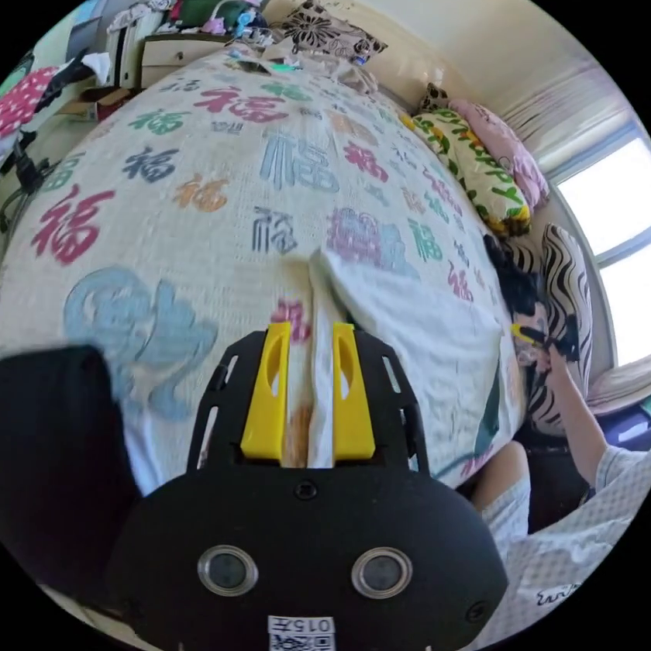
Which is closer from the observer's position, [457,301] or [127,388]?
[127,388]

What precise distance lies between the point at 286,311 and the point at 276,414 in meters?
0.165

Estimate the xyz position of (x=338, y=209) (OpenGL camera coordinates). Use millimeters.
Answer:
(22, 179, -308)

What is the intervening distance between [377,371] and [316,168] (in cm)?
36.8

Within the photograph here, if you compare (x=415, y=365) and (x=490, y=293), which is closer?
(x=415, y=365)

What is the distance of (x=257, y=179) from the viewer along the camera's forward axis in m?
0.247

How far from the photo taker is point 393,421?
2.77 inches

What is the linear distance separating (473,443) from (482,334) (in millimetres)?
256

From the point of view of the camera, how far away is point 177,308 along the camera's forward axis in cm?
17.4

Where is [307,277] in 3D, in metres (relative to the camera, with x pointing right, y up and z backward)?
(-0.021, 0.056, -0.249)

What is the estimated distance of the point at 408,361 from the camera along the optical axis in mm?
300

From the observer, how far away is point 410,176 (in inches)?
20.06

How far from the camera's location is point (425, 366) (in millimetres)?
318

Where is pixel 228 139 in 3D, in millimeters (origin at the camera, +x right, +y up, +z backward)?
(-149, 292, -243)

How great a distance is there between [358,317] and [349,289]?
3.6cm

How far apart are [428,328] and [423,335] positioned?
2.3cm

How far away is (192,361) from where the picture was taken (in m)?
0.172

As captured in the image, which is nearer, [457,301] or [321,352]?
[321,352]

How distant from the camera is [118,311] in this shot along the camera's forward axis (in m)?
0.142

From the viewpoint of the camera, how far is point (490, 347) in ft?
1.548

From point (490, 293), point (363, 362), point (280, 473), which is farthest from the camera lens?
point (490, 293)

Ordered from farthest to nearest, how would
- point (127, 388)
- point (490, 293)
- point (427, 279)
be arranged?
point (490, 293) > point (427, 279) > point (127, 388)

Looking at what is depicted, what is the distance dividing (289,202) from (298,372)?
22.0cm
